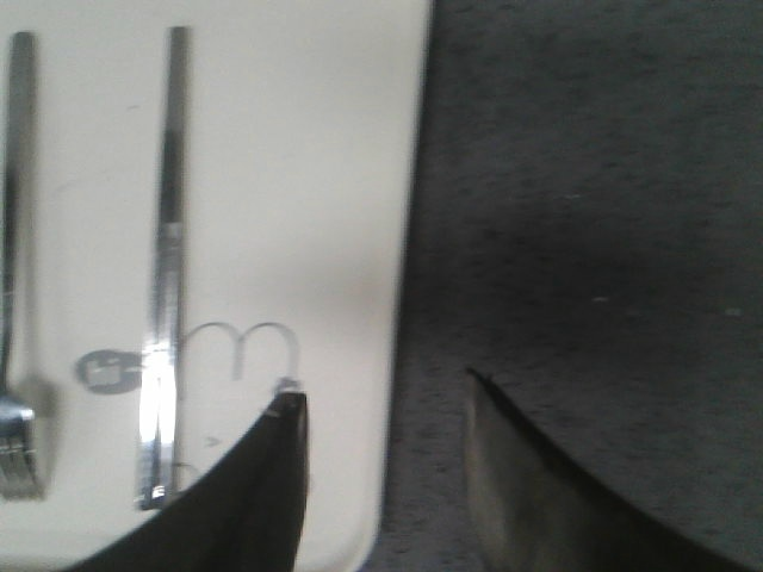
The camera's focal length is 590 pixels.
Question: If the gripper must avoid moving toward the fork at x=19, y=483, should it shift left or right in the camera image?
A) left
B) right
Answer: B

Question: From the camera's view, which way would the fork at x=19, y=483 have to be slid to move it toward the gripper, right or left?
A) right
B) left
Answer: A

